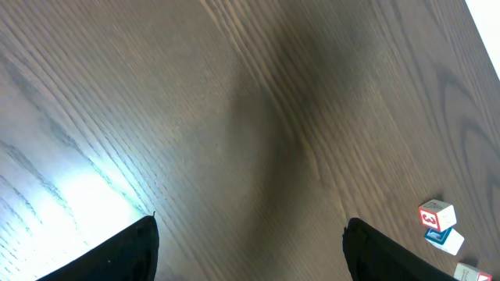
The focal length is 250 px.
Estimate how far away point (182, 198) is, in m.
0.281
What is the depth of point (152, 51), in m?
0.266
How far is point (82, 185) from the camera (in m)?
0.254
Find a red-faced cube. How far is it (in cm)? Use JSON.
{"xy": [436, 211], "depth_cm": 35.3}
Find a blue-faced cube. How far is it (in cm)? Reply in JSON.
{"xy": [447, 240], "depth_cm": 35.4}
